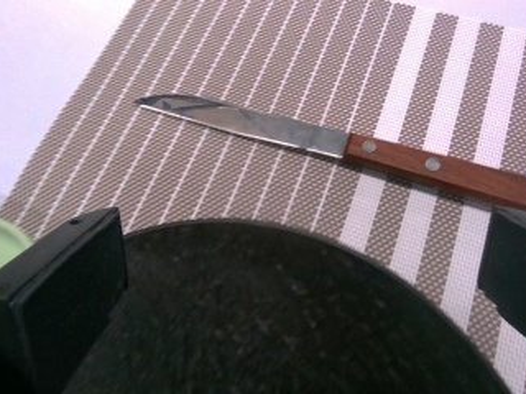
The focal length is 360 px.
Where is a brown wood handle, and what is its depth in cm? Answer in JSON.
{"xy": [507, 189], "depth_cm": 14.2}
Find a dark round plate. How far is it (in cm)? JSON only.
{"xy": [258, 311], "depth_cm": 12.7}
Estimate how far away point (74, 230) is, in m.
0.077
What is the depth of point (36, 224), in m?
0.163
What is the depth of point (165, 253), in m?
0.131
